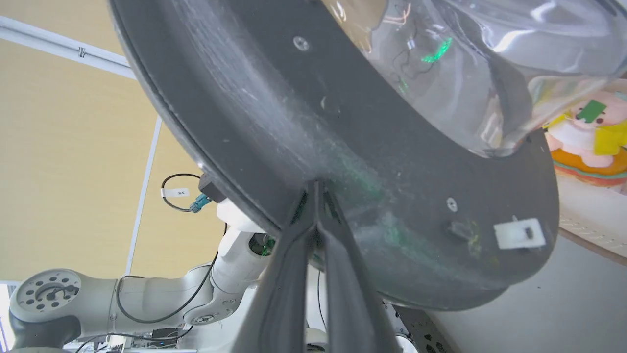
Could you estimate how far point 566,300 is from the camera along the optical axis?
41.1cm

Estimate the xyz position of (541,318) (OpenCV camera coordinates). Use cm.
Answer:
(43.7, 27.7, 43.3)

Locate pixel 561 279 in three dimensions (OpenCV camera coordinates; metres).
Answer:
(0.465, 0.199, 0.423)

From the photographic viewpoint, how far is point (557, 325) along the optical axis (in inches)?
16.15

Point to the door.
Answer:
(343,147)

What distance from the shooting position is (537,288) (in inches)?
17.76

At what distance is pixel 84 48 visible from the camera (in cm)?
101.1

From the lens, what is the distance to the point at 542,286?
1.462 feet

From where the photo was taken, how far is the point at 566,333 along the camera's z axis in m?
0.396

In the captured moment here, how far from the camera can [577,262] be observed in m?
0.407

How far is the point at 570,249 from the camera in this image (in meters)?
0.418
